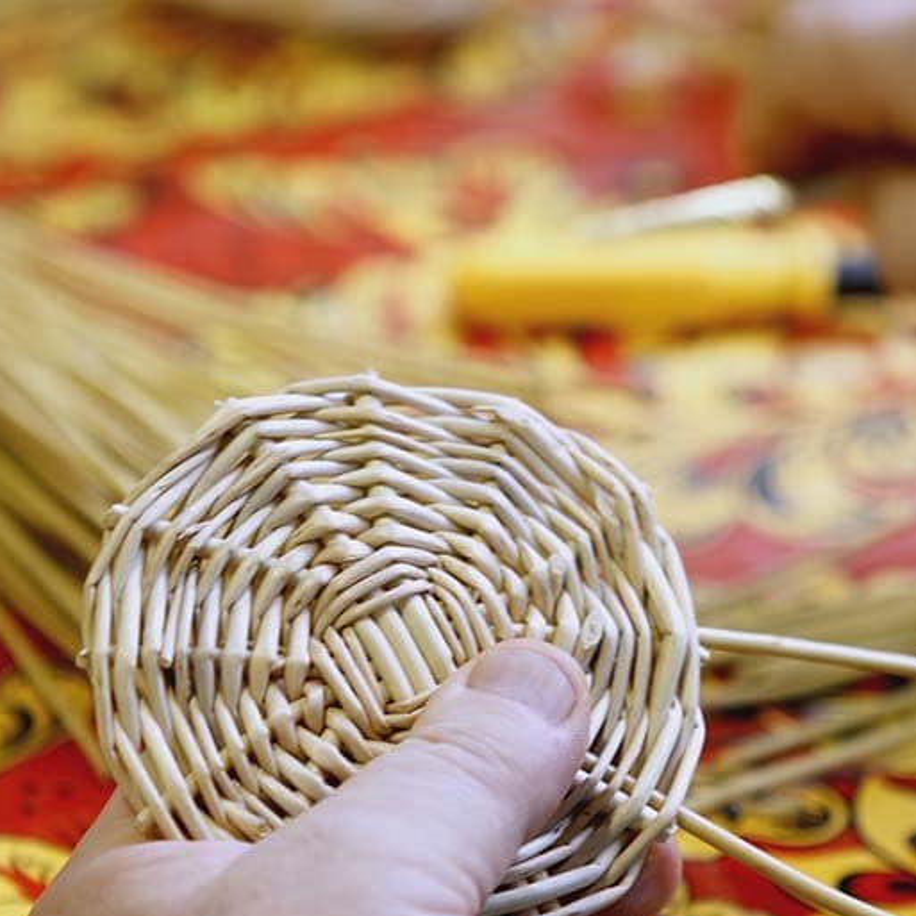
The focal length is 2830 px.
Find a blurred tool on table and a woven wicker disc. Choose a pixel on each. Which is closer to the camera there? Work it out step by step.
Blurred tool on table: pixel (666, 266), depth ~ 70.8 cm
Woven wicker disc: pixel (384, 611), depth ~ 44.2 cm
Compare the depths: 44.2 < 70.8
Closer: woven wicker disc
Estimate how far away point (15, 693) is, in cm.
57.3
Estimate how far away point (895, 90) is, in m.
0.640
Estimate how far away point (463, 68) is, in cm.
82.4
